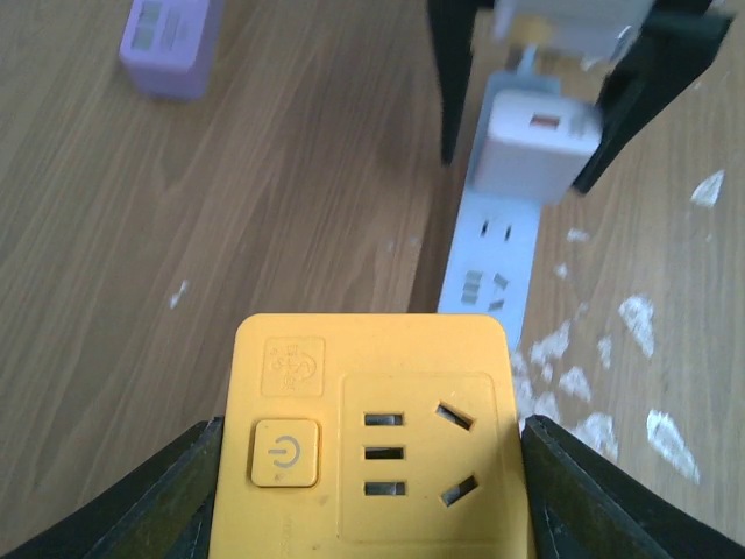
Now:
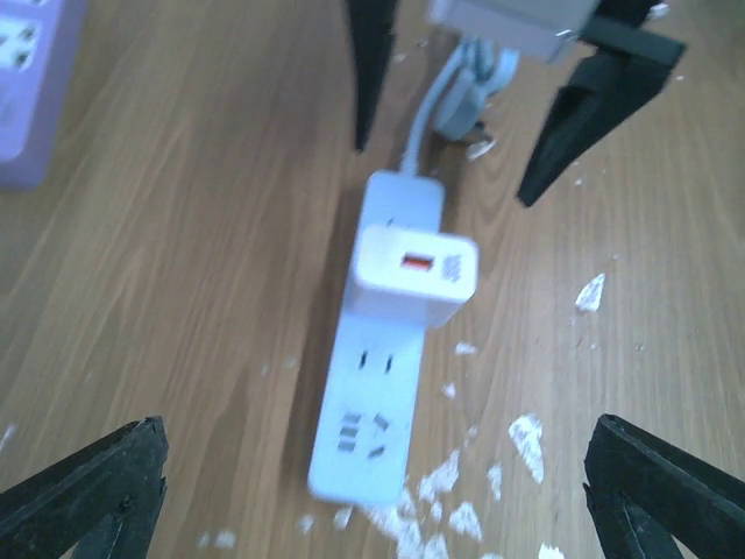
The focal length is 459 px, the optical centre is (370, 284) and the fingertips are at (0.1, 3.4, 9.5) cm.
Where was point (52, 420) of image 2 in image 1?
[216, 279]
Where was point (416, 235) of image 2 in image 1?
[542, 100]
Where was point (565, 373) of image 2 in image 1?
[678, 260]
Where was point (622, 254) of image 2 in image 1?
[742, 152]
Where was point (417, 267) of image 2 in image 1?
[545, 126]
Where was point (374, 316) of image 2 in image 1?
[495, 191]
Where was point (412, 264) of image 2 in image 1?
[540, 124]
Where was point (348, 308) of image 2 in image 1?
[470, 186]
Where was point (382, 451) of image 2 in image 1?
[501, 304]
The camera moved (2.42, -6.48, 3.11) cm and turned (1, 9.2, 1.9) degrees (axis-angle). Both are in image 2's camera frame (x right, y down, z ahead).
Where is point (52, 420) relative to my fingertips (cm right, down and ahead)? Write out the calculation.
Same point in image 1: (216, 279)
Lens distortion: small
Corrected for the turn = (216, 279) rotated by (-1, -9.2, -1.9) degrees = (129, 294)
Shift in y = 294 − 420 = -126 px
Pixels from centre = 294 − 284 = 10 px
Depth = (focal length × move down − pixels from centre × move ahead) / shift = (459 × (-6.48) − 10 × 3.11) / (-126) = (-2974.32 − 31.1) / (-126) = -3005.42 / (-126) = 23.9 cm
Right of the camera ≈ -16.8 cm
Down from the camera ≈ 7.2 cm
Offset = (right, down, depth) − fingertips = (-16.8, 7.2, 23.9) − (0.1, 3.4, 9.5) = (-16.9, 3.8, 14.4) cm
Between the fingers? no
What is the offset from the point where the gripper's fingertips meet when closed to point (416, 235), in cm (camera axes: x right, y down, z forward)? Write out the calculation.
Same point in image 1: (542, 100)
Lens distortion: small
Corrected for the turn = (542, 100) rotated by (-1, -9.2, -1.9) degrees = (456, 113)
Shift in y = 113 − 235 = -122 px
Pixels from centre = 113 − 284 = -171 px
Depth = (focal length × move down − pixels from centre × move ahead) / shift = (459 × (-6.48) − (-171) × 3.11) / (-122) = (-2974.32 − (-531.81)) / (-122) = -2442.51 / (-122) = 20.0 cm
Right of the camera = (x − centre x) × depth / focal length = (416 − 370) × 20.0 / 459 = 2.0 cm
Down from the camera = (y − centre y) × depth / focal length = (235 − 284) × 20.0 / 459 = -2.1 cm
Offset = (right, down, depth) − fingertips = (2.0, -2.1, 20.0) − (0.1, 3.4, 9.5) = (1.9, -5.5, 10.5) cm
Between the fingers? no
